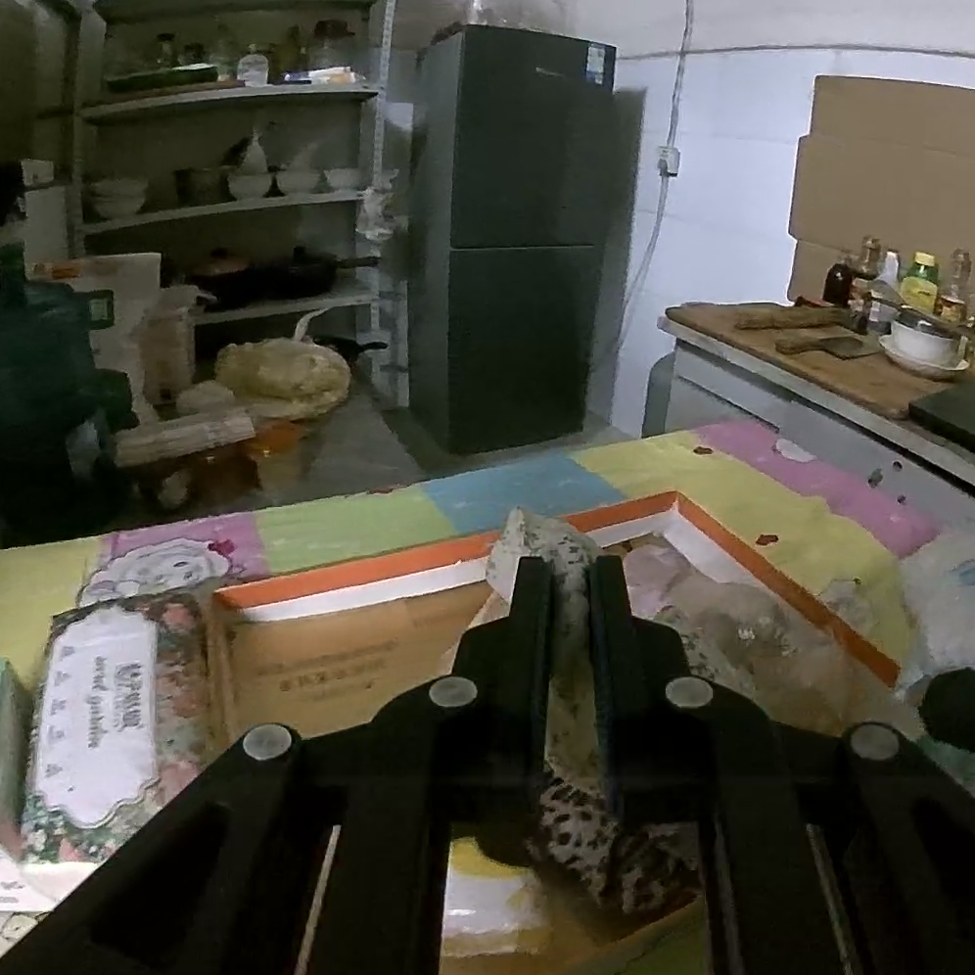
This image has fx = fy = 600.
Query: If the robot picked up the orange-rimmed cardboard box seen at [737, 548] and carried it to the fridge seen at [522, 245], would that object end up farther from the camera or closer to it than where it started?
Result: farther
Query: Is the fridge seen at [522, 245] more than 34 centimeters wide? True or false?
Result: true
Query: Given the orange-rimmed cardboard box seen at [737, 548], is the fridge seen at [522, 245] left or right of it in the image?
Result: left
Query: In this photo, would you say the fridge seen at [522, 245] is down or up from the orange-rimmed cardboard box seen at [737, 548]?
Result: up
